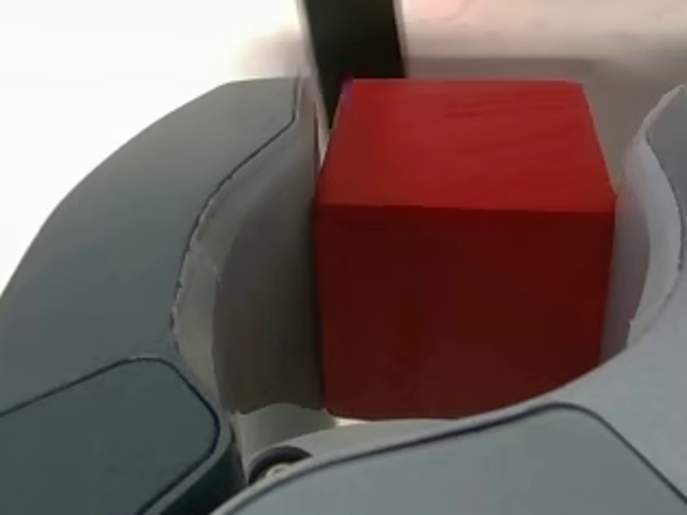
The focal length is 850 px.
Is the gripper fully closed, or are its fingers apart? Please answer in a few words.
Open, with its fingers apart.
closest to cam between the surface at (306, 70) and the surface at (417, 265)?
surface at (417, 265)
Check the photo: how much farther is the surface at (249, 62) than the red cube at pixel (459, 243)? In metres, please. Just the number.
0.053
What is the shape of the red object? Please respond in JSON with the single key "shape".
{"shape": "cube"}
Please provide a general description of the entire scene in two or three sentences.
A close-up view shows a red block positioned between the grey, curved fingers of a gripper, which have pale inner surfaces. Behind the block, a black strip extends toward the top of the image across a pale, brightly lit surface.
